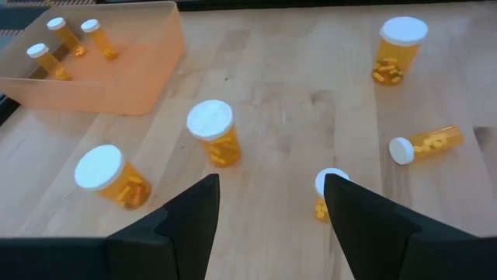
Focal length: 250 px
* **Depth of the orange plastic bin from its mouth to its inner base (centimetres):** 6
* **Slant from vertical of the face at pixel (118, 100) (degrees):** 3
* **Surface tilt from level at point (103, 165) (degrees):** 1
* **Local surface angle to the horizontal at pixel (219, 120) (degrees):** 2
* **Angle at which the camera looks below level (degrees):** 54
